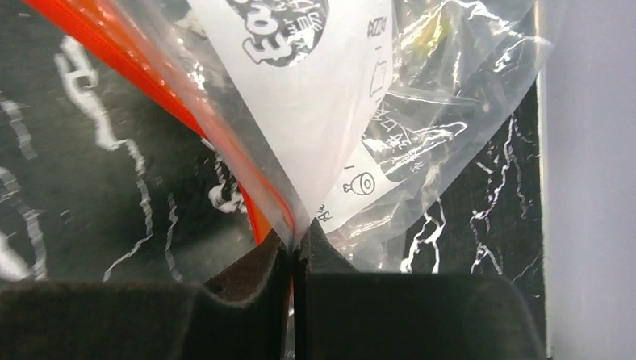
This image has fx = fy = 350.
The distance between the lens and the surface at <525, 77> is 0.257 m.
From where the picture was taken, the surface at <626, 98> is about 0.255 m away.
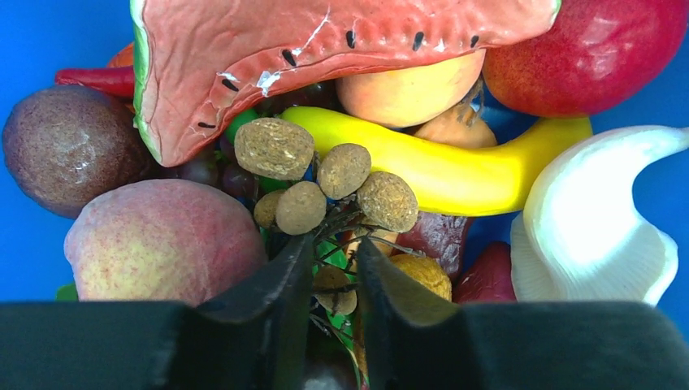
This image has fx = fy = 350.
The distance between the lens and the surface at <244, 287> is 0.088 m.
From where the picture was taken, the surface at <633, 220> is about 0.133 m away.
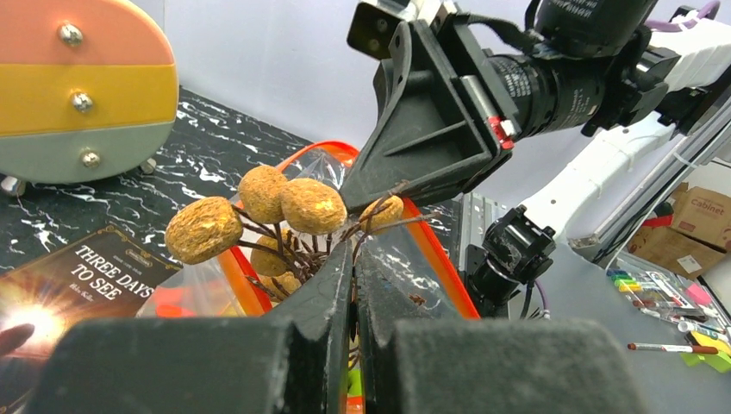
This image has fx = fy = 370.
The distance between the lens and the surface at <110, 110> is 0.451 m.
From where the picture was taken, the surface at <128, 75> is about 0.442 m away.
